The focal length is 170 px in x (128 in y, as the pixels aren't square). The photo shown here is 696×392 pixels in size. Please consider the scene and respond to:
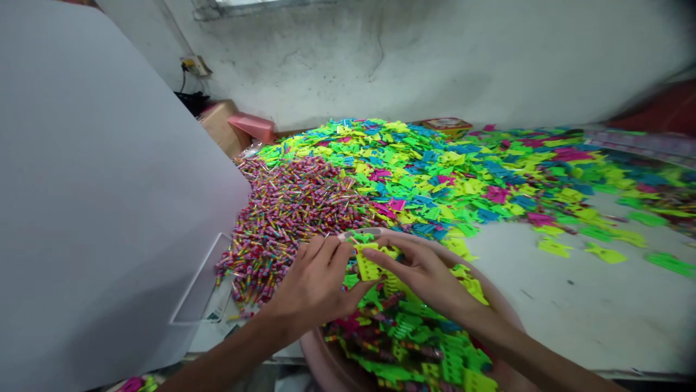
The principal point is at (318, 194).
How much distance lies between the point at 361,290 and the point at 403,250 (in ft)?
0.27

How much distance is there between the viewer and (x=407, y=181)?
2.100ft

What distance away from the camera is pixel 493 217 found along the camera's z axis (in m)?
0.54

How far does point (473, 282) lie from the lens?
308 millimetres

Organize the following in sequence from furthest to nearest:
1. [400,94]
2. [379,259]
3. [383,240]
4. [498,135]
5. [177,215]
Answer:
1. [498,135]
2. [400,94]
3. [177,215]
4. [383,240]
5. [379,259]

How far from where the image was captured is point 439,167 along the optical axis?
0.63 metres

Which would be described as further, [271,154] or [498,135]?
[498,135]

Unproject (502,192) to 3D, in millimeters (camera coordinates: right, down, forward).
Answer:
(601, -10, 561)

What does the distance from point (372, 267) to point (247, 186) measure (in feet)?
1.91

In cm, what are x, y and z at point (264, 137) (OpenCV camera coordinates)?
(-30.0, -41.6, 94.1)

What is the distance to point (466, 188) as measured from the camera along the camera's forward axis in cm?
58.9

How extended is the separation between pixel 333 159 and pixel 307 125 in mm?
582

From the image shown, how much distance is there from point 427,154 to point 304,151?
471 millimetres

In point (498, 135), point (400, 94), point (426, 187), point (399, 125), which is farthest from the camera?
point (498, 135)

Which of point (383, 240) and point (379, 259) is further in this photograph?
point (383, 240)

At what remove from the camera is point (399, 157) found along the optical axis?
2.190 feet

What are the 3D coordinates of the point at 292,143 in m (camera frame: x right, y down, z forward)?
(-0.121, -0.316, 0.795)

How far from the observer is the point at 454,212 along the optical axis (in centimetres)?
56.2

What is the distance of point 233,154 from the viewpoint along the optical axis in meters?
0.84

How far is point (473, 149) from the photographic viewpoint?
0.71 meters

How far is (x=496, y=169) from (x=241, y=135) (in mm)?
1168

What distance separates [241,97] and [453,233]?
48.76 inches

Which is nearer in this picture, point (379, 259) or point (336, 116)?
point (379, 259)
